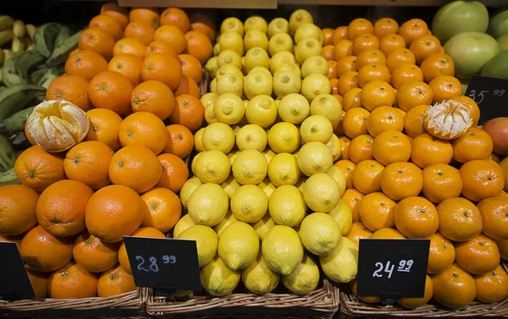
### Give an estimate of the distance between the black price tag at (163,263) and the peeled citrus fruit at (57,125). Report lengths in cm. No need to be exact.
Approximately 24 cm

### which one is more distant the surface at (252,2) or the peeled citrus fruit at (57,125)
The surface at (252,2)

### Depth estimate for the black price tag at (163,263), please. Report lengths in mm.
Approximately 470 mm

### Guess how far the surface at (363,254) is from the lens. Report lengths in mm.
Approximately 465 mm

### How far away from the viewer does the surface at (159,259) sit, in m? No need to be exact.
Approximately 0.47 m

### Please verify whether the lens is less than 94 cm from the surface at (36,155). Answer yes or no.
Yes

